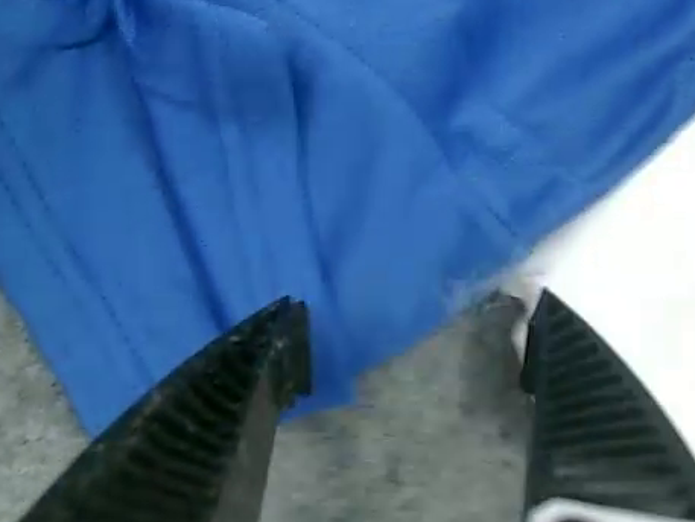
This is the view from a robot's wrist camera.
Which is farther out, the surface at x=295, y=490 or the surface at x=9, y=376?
The surface at x=295, y=490
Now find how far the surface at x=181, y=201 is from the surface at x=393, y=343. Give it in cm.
6.7 centimetres
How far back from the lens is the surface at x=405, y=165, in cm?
17.5 centimetres
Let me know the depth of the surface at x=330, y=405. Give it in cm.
19.3 centimetres
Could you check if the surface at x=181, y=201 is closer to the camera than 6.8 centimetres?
No
